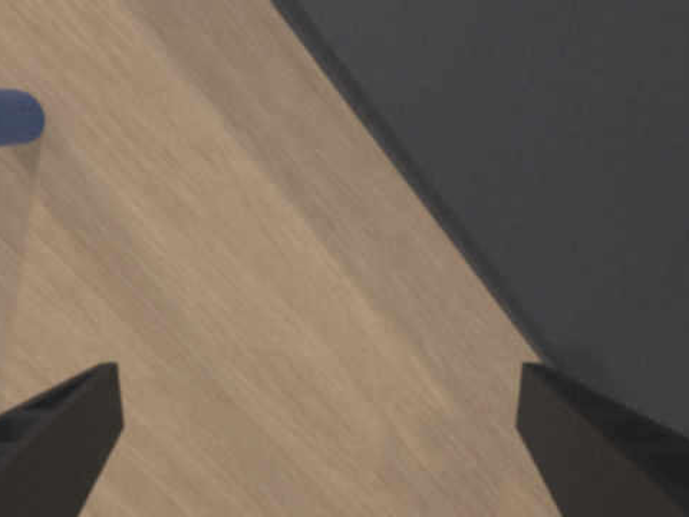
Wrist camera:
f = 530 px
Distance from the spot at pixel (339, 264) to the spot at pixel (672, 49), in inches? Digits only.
35.9
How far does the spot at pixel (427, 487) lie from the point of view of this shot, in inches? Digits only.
45.4
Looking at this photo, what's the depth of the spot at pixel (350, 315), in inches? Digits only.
40.6
